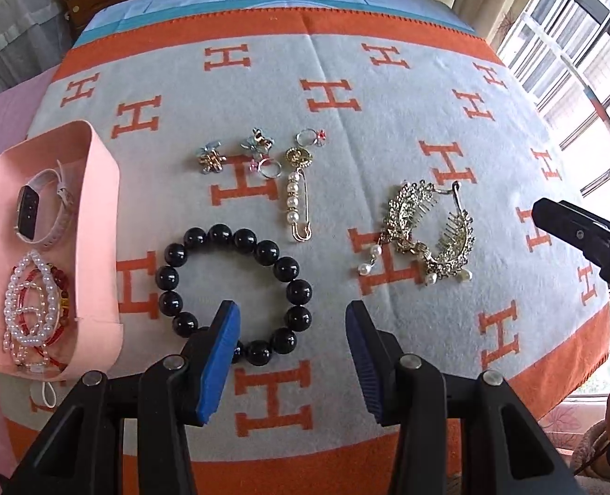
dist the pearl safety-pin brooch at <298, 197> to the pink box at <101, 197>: 0.14 m
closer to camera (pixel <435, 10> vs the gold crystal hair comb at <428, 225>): the gold crystal hair comb at <428, 225>
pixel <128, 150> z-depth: 0.19 m
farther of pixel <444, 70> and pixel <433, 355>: pixel <444, 70>
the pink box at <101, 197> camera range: 0.15 m
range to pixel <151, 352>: 0.15 m
